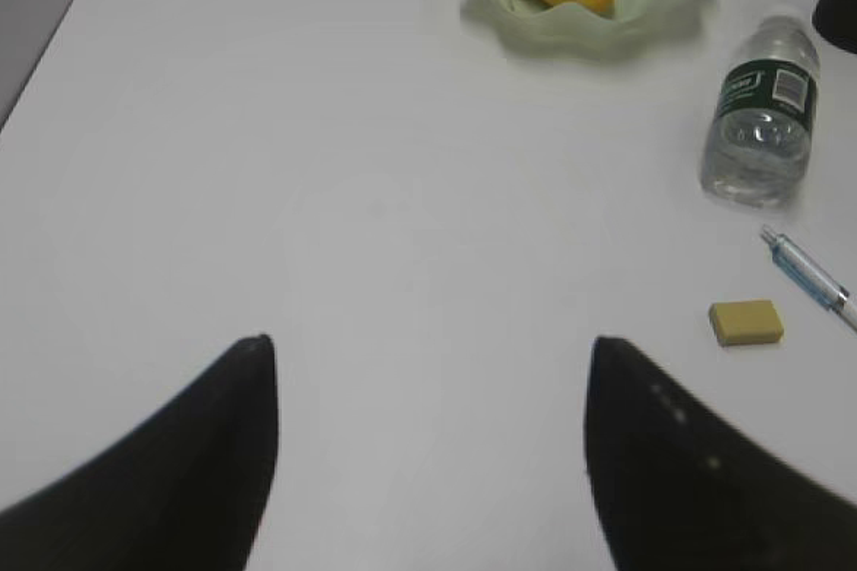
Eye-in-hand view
Input: Quick check: fingertips to the blue-and-white pen @ (829, 294), along the approach axis, how far?
Output: 25.9 centimeters
Input: is the small yellow block eraser @ (749, 323) left of the jaws
Return a boolean.
Output: false
Input: Relative to the gripper, how far over to the left or right is the blue-and-white pen @ (829, 294)?
Output: right 22.7 centimeters
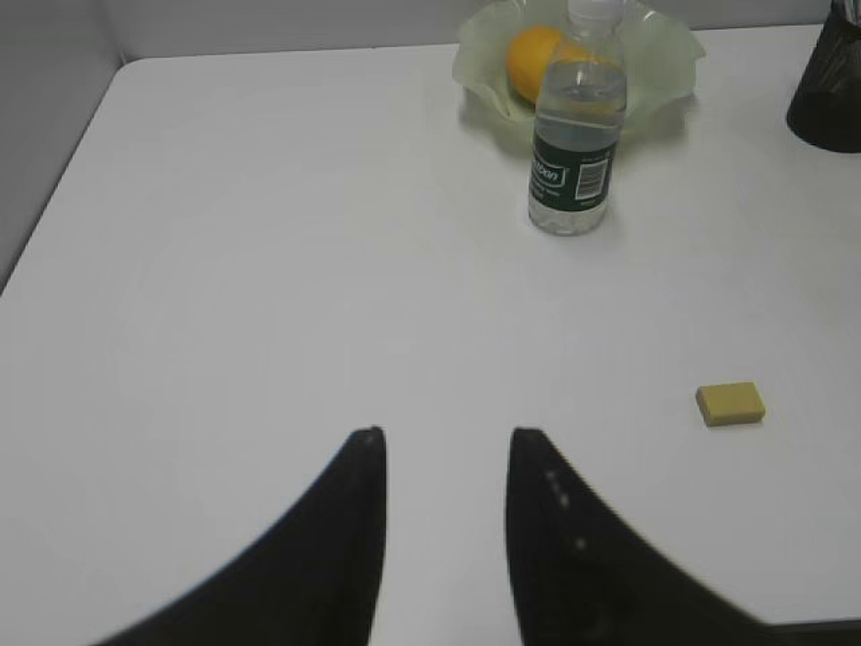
Input: Quick check: fingertips to the bottle @ (581, 101), along the approach axis, how far?
Output: 33.8 centimeters
Input: is the bottle @ (581, 101) left of the jaws
Return a boolean.
Output: false
Input: Relative to the gripper, how far over to the left or right is the yellow eraser @ (728, 404)?
Output: right 16.8 centimeters
